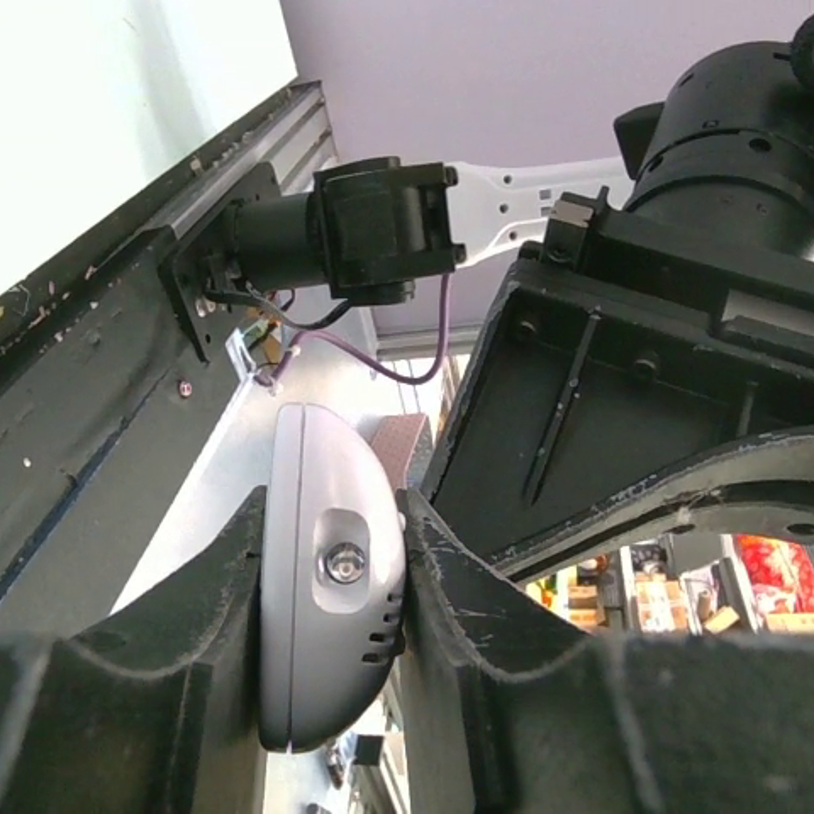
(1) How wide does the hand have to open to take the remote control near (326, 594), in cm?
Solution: Somewhere near 1.8 cm.
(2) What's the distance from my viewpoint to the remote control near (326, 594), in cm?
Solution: It's roughly 8.9 cm from the lens.
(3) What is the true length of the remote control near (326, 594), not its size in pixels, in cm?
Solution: Around 4.1 cm long.
